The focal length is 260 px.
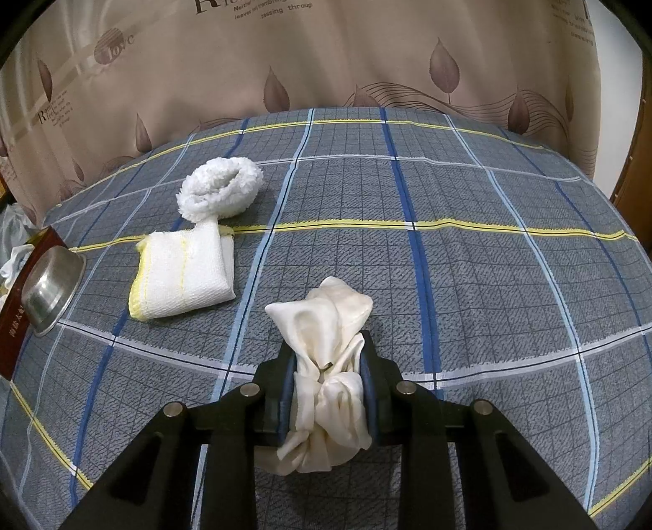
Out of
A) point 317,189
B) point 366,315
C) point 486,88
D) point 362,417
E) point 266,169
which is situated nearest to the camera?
point 362,417

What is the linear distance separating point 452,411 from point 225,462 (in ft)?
0.223

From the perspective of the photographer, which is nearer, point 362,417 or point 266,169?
point 362,417

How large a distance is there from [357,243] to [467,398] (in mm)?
116

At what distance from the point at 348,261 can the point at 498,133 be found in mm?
367

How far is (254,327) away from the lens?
0.137 metres

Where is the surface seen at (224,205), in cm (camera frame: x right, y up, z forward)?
(-6.9, 4.1, 16.3)

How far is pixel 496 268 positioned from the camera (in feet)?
0.474

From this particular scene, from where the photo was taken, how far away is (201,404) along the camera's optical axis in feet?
0.353

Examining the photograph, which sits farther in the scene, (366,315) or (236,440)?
(366,315)

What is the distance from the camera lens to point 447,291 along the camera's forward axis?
138 mm

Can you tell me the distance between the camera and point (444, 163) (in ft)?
0.785

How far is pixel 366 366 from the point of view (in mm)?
87

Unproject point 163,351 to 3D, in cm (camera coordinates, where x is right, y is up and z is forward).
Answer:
(-10.1, -5.2, 12.9)

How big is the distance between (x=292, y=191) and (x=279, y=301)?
4.61 inches

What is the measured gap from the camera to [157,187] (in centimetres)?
28.7

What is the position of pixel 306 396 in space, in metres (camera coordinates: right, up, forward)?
(-0.007, -0.045, 0.080)

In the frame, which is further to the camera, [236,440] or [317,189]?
[317,189]

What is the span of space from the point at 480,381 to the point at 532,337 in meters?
0.047

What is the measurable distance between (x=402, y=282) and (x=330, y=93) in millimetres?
334

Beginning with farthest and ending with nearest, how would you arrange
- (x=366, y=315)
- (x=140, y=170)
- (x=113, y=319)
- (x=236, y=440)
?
1. (x=140, y=170)
2. (x=113, y=319)
3. (x=366, y=315)
4. (x=236, y=440)

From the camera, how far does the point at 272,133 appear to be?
323mm

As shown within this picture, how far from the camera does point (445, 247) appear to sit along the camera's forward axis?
0.161m
